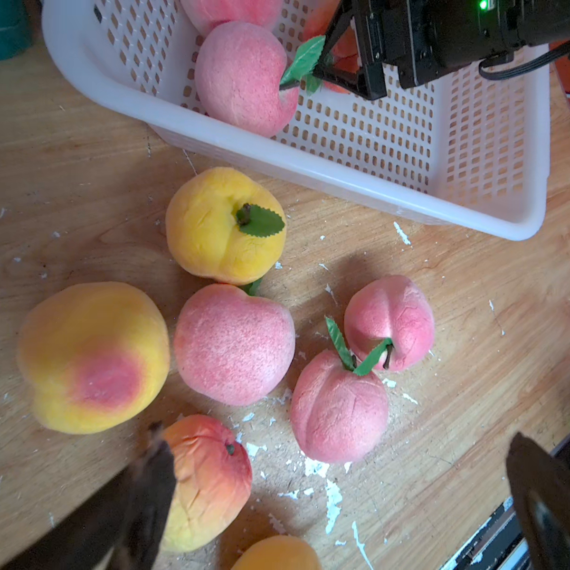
Q1. Select the object farther from the gripper's fingertips: the basket located at (437, 153) or the leaf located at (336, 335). Answer in JSON.
A1. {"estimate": "basket"}

Q2. Pretend the robot grabs the basket located at (437, 153) and brings it to the yellow-orange peach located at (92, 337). Does the gripper carry it left or right in the frame? Answer in JSON.
A2. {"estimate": "left"}

Q3. Image-space vertical direction of the basket located at (437, 153) relative to the yellow-orange peach: up or down? Answer in JSON.
A3. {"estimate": "up"}

Q4. i need to know: does the basket located at (437, 153) go farther from the camera or closer to the camera when it's moved to the yellow-orange peach? Answer in JSON.
A4. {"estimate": "closer"}

